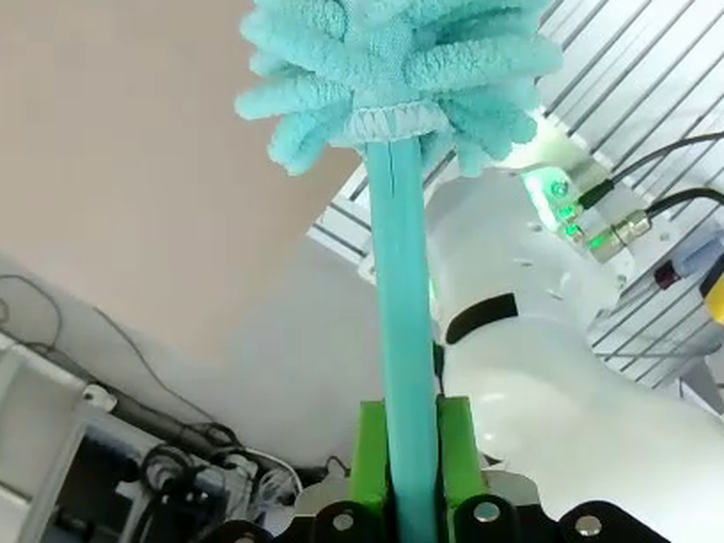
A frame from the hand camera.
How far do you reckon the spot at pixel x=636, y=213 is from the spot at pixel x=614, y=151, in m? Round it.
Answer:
0.07 m
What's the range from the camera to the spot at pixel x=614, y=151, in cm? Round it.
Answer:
57 cm
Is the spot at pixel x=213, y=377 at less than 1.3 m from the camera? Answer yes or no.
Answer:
no
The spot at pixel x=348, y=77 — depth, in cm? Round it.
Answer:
11 cm
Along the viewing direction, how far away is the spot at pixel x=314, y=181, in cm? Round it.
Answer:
45 cm
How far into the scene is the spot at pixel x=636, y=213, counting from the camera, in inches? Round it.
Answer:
21 in
